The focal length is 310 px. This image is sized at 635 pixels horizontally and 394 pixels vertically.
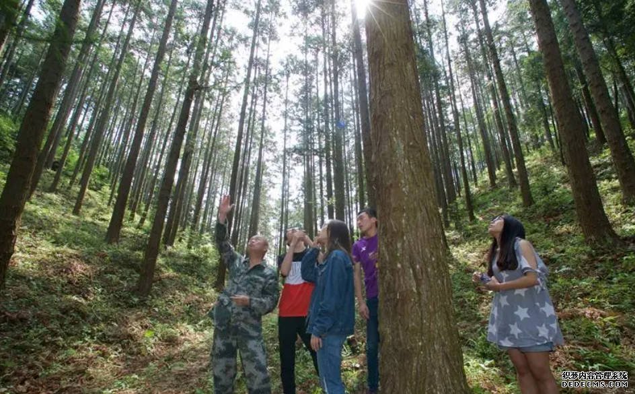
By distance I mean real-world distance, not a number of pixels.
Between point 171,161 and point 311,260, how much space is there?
6.79 meters

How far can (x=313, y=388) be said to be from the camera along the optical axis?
415 cm

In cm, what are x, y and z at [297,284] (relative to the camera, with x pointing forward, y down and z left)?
(373, 104, 24)

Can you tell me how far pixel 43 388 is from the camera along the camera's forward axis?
4.12 metres

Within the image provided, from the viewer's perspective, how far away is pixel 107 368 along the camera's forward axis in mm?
5090

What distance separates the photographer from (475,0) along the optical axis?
14406mm

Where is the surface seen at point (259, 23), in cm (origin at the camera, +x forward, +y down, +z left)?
(1535, -848, 284)

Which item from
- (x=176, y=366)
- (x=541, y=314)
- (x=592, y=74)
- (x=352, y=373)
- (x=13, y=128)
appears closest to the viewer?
(x=541, y=314)

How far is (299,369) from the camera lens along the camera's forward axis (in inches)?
191

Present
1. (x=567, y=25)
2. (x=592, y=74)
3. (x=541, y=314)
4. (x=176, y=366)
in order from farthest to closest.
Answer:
1. (x=567, y=25)
2. (x=592, y=74)
3. (x=176, y=366)
4. (x=541, y=314)

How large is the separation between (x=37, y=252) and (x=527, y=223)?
14.1 meters

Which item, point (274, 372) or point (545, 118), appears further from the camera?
point (545, 118)

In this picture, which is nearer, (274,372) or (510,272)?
(510,272)

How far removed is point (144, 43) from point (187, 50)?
12.0 m

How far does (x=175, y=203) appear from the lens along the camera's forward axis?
44.0 feet

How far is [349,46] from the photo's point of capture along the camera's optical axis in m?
13.8

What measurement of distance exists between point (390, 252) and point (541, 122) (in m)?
23.6

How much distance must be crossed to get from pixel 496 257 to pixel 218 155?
32.5 meters

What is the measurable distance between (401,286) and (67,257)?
933 centimetres

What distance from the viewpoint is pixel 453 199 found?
56.6 feet

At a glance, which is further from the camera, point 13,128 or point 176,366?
point 13,128

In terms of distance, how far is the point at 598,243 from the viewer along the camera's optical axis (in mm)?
6137

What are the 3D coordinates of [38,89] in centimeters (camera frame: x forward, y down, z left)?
(492, -168, 436)
